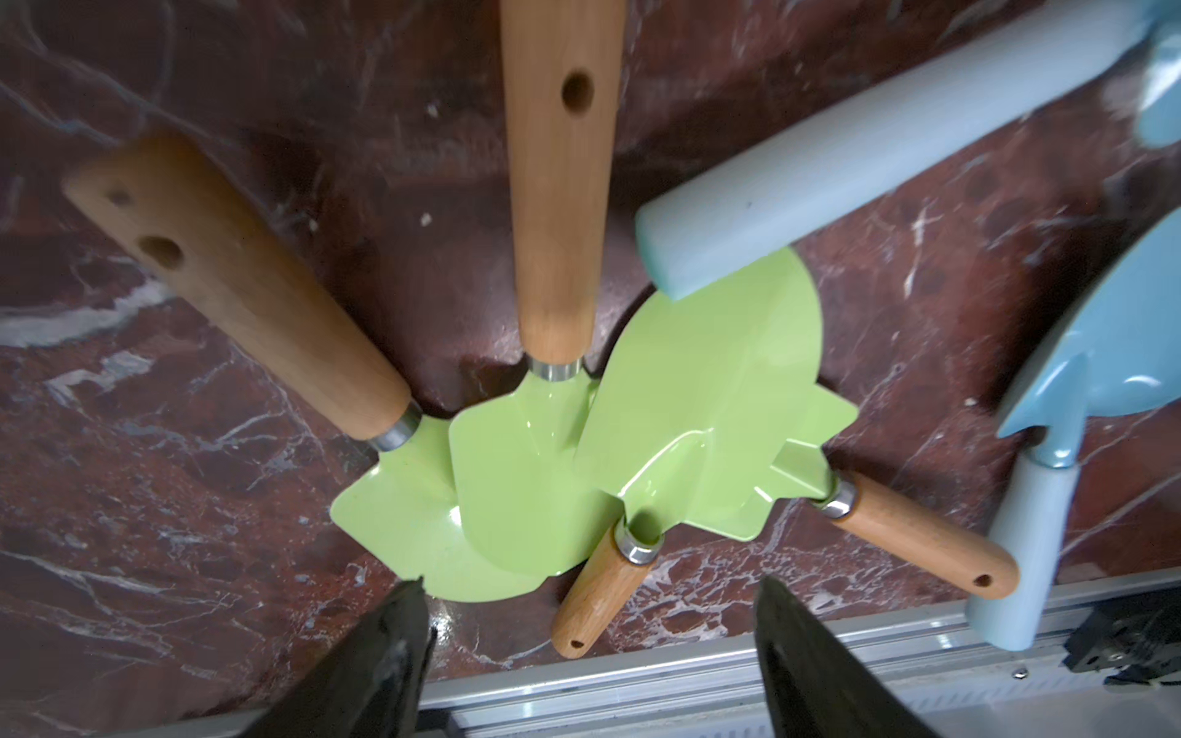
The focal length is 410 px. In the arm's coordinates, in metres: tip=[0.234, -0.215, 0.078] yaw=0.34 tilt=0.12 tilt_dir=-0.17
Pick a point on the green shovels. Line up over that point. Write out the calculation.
Green shovels: pixel (525, 485)
Where the gripper would land: (570, 422)
Offset right in the image: about -0.018 m
Offset up in the image: about -0.025 m
Image right, in the arm's axes = (cos(yaw), sin(yaw)) = (cos(0.34), sin(0.34)) = (0.943, 0.333)
Image up, in the arm's axes = (-sin(yaw), cos(yaw)) = (-0.333, 0.943)
Move = offset right * image right + offset up * image up = -0.018 * (0.943, 0.333) + (-0.025) * (-0.333, 0.943) = (-0.009, -0.030) m
New position = tip + move = (0.234, -0.215) + (-0.009, -0.030) = (0.225, -0.245) m
Length of the move = sqrt((-0.009)^2 + (-0.030)^2) = 0.031 m
Lined up before moving (within 0.02 m)? 0.031 >= 0.02, so no
